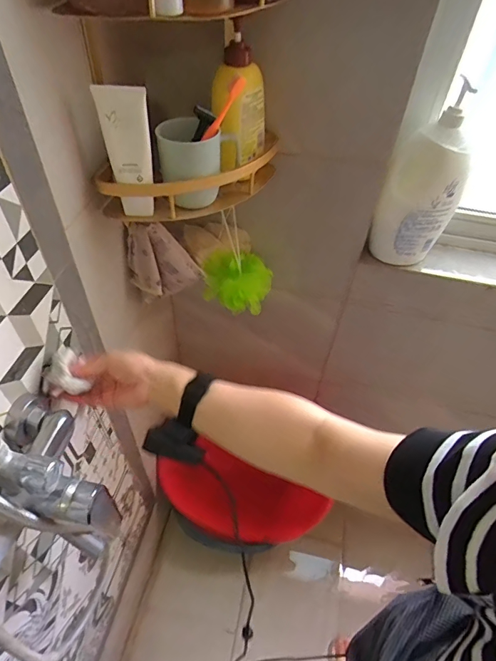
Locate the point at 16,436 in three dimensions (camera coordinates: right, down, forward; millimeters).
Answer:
(-264, 121, 471)

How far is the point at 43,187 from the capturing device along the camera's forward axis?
458 mm

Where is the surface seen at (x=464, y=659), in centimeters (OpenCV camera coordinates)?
(13.5, 20.6, 25.9)

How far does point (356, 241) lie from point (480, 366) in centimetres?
47.9

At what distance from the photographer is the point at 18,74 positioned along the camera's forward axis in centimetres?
39.3

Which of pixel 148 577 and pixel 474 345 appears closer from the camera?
pixel 474 345

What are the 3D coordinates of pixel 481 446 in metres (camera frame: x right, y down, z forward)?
(0.158, 0.078, 0.279)

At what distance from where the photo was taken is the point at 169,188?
1.786ft

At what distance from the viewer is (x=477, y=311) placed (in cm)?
84.6

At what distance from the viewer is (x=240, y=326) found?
1.031 metres

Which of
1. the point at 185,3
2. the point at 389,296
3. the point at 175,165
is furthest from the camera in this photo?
the point at 389,296

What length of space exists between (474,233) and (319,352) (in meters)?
0.442

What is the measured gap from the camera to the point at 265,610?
121.2 cm

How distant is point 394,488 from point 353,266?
0.553m

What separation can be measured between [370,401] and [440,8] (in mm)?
905

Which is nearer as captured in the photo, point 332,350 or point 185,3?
point 185,3

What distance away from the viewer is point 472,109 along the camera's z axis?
603 millimetres

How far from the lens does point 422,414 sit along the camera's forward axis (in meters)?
1.164

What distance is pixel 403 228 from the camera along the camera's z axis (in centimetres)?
73.0

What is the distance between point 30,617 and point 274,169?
78.0cm

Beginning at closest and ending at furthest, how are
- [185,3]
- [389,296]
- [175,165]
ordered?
1. [185,3]
2. [175,165]
3. [389,296]

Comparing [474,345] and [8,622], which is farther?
[474,345]

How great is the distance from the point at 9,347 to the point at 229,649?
1146mm
